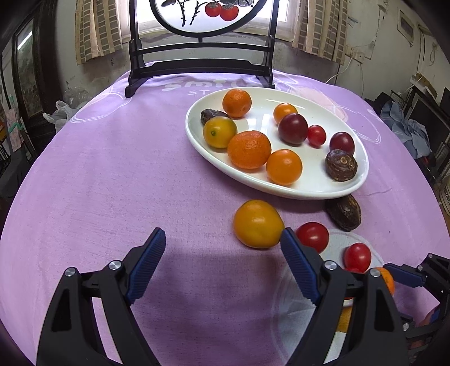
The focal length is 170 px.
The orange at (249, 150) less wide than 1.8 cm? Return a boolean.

False

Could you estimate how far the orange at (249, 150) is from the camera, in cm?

15.9 cm

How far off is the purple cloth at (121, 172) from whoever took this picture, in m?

0.177 m

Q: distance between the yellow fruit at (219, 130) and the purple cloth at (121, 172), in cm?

12.2 cm

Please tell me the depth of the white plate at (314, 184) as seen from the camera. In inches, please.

6.8 in

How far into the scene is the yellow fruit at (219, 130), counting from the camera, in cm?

17.2 cm

